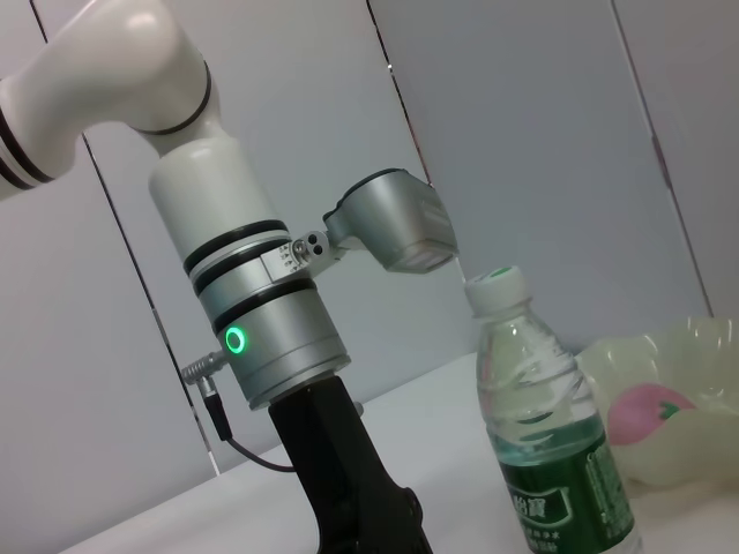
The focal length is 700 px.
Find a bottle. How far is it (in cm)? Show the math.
Location: (539, 412)
Edges: (489, 438), (593, 403)
Span in the image = √((593 − 489)² + (438 − 403)²) = 110 px
Real span ≈ 5.8 cm
Depth = focal length × real span / span in the image = 700 × 5.8 / 110 = 36.9 cm
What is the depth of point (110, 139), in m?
0.82
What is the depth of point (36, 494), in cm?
78.5
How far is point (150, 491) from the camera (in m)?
0.83
